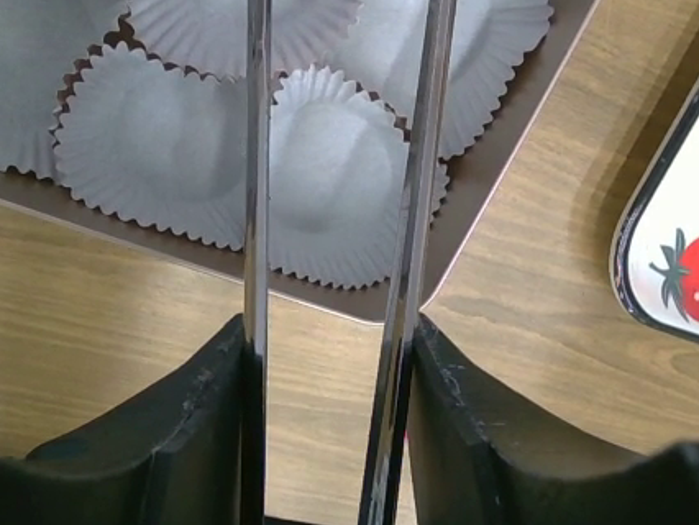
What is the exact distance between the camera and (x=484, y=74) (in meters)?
0.218

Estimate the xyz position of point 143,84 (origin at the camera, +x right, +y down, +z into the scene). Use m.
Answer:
(-0.064, -0.055, 0.196)

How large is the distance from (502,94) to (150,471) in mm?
186

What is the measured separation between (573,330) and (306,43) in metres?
0.186

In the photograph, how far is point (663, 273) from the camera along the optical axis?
297 mm

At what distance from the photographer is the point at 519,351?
304 mm

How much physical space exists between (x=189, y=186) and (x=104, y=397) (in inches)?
4.33

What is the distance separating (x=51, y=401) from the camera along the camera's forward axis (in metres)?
0.263

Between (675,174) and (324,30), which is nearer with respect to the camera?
(324,30)

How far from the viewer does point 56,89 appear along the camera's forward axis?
0.189 m

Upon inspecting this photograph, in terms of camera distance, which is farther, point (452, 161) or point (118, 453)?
point (452, 161)

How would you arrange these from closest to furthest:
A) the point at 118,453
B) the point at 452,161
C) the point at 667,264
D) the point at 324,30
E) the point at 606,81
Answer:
the point at 118,453, the point at 324,30, the point at 452,161, the point at 606,81, the point at 667,264

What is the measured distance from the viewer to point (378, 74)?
229 mm

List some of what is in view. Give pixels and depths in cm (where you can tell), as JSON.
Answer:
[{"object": "brown tin", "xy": [476, 179], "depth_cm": 21.7}, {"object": "thin metal blade", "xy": [256, 99]}]

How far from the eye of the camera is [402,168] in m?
0.244

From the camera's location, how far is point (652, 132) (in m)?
0.270

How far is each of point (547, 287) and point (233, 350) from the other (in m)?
0.206

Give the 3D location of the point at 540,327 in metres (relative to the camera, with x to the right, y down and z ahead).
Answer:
(0.089, 0.030, 0.301)
